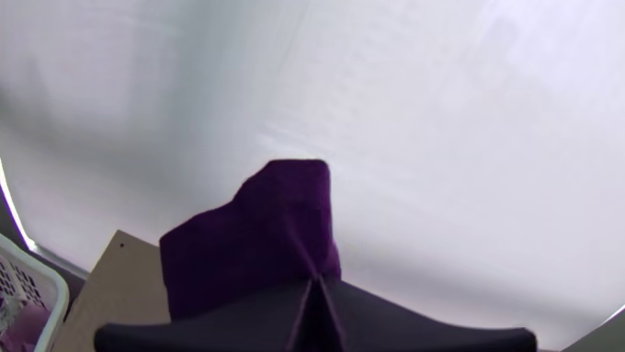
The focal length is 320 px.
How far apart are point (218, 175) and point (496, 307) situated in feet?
2.051

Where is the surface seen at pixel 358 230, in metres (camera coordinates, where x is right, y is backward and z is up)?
(0.069, -0.463, -0.080)

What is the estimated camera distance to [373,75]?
0.329 meters

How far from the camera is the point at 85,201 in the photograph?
486mm

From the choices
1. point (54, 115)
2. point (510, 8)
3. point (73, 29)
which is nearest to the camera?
point (510, 8)

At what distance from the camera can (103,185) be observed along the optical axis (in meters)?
0.457

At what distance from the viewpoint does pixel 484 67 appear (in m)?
0.303

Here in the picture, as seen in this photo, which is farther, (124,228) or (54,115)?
(124,228)

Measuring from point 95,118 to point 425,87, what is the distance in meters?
0.445

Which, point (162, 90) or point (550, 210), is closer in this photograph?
point (162, 90)

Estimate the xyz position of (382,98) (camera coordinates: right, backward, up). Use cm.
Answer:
(7.8, -34.3, 8.7)

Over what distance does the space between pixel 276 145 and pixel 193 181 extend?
0.142 metres

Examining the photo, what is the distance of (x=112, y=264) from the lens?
43.1 centimetres

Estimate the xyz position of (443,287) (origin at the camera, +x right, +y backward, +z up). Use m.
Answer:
(0.246, -0.532, -0.205)

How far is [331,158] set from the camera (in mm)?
395

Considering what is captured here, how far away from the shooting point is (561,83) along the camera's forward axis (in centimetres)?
29.3

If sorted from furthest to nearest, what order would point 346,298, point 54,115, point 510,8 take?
point 54,115 → point 510,8 → point 346,298

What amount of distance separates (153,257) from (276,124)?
1.029 feet

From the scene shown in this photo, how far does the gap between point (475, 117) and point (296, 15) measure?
23.5 cm

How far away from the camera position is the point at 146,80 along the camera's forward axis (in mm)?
346

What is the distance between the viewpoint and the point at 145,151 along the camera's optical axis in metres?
0.411

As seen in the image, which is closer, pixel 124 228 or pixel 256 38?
pixel 256 38

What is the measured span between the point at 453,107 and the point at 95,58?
0.456m
